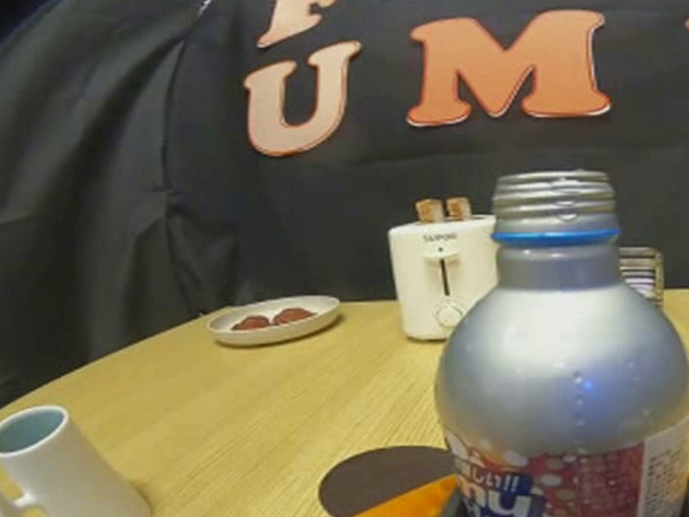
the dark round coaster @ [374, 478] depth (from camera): 22.7 cm
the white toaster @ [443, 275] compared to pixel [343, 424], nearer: pixel [343, 424]
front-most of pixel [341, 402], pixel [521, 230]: pixel [521, 230]
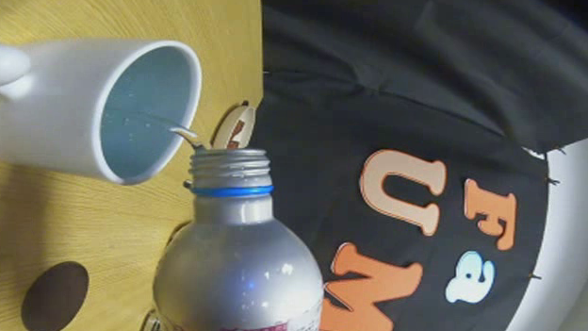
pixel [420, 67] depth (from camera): 96.9 cm
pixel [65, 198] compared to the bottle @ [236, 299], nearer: the bottle @ [236, 299]
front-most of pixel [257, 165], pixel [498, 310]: pixel [257, 165]
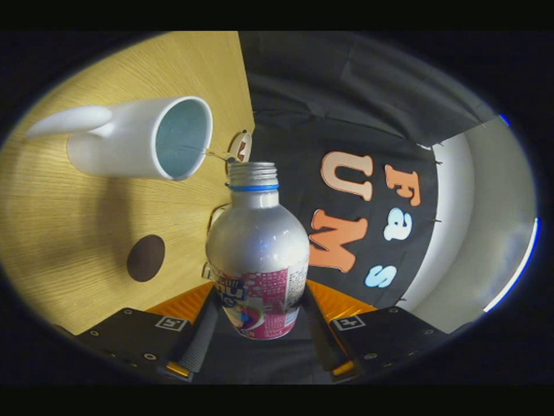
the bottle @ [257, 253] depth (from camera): 8.9 cm
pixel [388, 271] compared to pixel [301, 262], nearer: pixel [301, 262]
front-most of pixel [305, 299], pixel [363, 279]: pixel [305, 299]
